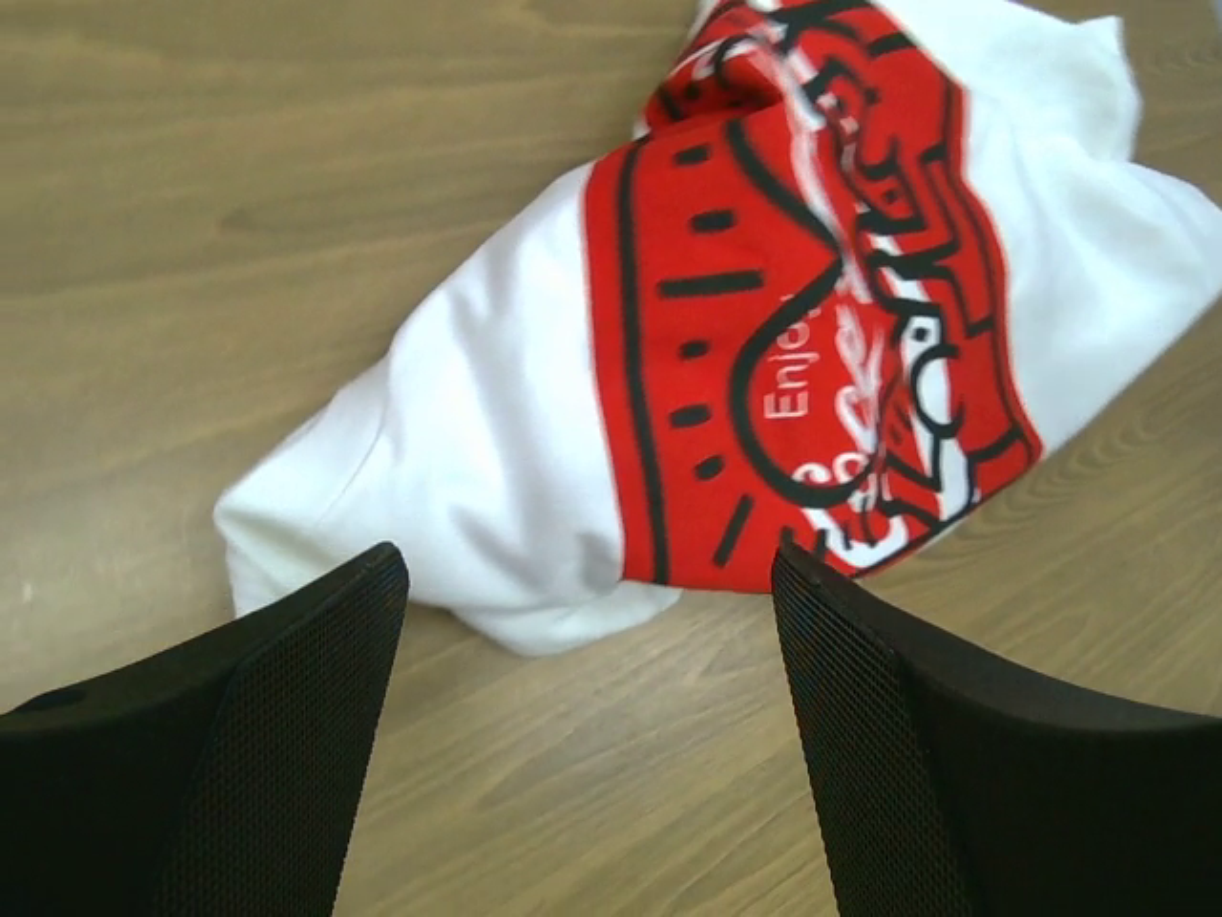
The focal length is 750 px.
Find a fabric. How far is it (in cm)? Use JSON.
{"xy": [875, 256], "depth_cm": 32.0}
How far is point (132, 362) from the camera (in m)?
0.23
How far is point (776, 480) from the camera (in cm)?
25.7
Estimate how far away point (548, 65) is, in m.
0.31
